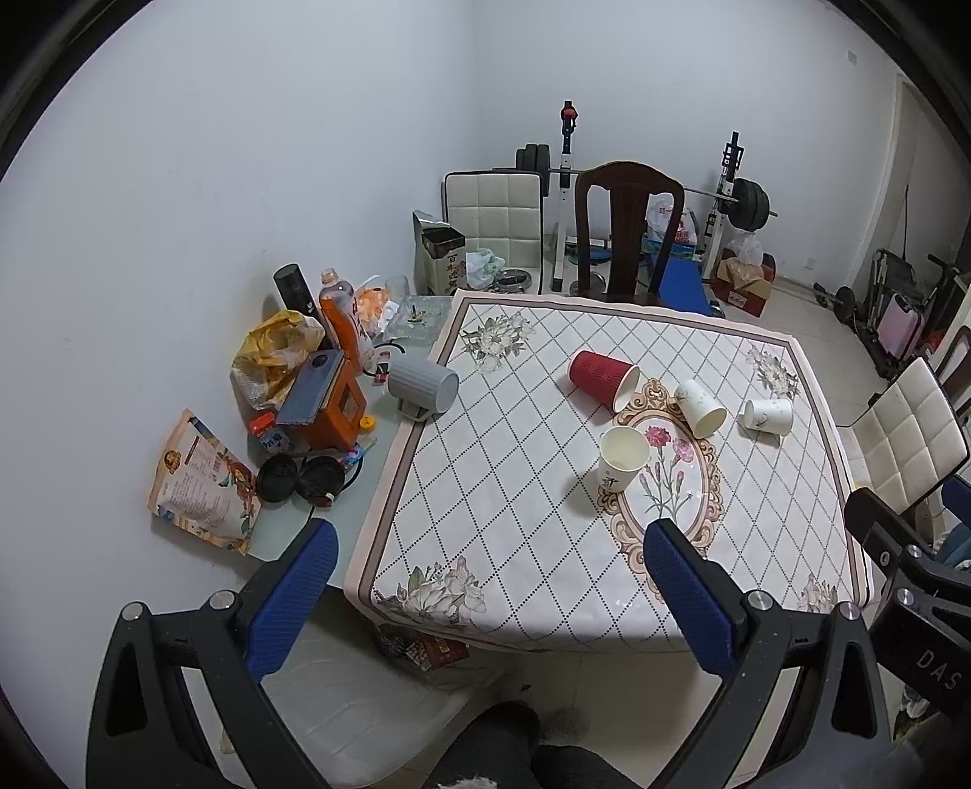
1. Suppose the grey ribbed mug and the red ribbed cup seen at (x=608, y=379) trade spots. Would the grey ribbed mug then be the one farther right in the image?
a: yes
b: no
a: yes
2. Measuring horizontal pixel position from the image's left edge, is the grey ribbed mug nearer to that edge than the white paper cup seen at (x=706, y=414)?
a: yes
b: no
a: yes
